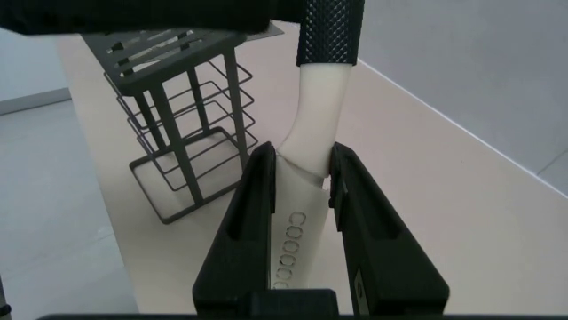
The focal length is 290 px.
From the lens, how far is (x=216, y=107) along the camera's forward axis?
0.506 meters

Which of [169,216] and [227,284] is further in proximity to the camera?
[169,216]

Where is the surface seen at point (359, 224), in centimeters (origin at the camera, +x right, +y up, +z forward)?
(2.2, -1.8, 8.1)

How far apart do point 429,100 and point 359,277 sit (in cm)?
58.4

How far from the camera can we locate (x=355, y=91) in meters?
0.551

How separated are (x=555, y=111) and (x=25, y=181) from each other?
1.802 meters

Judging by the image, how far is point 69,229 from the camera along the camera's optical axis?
3.781ft

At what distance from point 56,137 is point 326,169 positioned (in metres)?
1.805

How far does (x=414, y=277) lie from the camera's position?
0.068 metres

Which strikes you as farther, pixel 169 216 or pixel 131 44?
pixel 169 216

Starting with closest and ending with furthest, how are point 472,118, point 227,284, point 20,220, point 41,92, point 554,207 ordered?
1. point 227,284
2. point 554,207
3. point 472,118
4. point 20,220
5. point 41,92

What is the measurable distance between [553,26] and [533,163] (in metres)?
0.203

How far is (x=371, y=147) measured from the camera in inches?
18.02

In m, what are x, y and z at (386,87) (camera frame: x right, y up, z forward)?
(0.205, 0.142, 0.561)

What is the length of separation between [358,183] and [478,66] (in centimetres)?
52.3

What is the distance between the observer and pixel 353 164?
4.16 inches

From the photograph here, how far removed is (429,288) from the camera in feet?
0.214

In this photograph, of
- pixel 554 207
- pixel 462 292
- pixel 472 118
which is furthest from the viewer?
pixel 472 118

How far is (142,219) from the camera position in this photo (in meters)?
0.367

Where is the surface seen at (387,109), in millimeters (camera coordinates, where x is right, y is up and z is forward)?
(191, 91, 518)

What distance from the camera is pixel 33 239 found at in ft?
3.697

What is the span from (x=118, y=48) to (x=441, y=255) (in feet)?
1.340

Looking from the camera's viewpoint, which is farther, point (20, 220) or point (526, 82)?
point (20, 220)
